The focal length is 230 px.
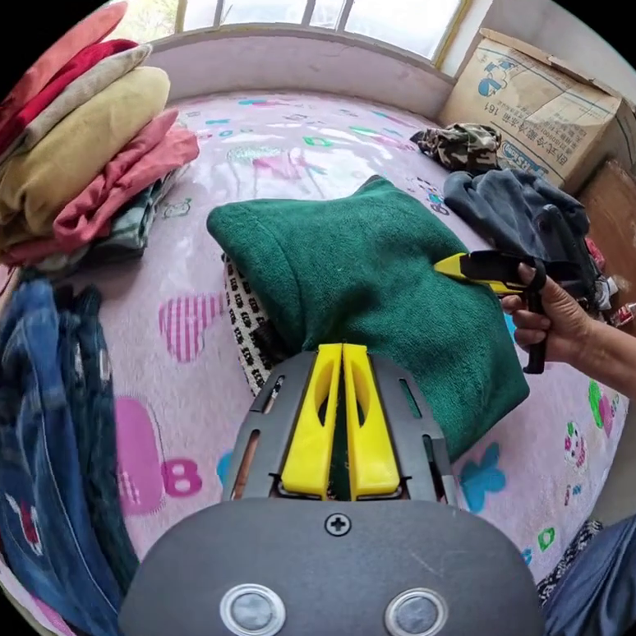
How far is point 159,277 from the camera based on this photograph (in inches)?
10.45

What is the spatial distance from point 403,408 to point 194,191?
0.478 metres

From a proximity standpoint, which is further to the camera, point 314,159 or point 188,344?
point 314,159

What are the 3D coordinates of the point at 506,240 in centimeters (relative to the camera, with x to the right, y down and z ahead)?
(42.8, -19.7, 41.3)

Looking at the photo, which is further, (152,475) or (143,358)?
(143,358)

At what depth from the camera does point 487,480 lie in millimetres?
179

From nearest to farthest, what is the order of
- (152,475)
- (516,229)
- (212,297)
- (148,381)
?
(152,475) → (148,381) → (212,297) → (516,229)

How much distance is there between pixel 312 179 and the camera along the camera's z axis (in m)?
0.430

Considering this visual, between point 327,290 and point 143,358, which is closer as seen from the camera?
point 327,290

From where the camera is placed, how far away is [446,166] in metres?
0.645

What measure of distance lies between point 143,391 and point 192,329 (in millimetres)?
86

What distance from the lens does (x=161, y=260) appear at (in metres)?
0.279

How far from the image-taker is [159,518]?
5.28 inches

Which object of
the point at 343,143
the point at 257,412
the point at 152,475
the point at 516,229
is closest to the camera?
the point at 257,412

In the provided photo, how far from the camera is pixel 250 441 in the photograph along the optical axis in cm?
7.1

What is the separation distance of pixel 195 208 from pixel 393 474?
1.428 feet

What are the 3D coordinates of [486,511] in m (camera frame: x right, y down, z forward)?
(0.187, 0.208, 0.152)

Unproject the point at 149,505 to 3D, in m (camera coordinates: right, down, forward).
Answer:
(-0.170, 0.172, 0.139)

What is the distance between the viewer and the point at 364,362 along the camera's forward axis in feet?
0.345

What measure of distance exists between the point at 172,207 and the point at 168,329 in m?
0.249

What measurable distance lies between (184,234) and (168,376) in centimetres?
21.6

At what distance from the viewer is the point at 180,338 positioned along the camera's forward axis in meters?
0.230

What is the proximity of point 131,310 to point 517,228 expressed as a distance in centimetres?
81.3
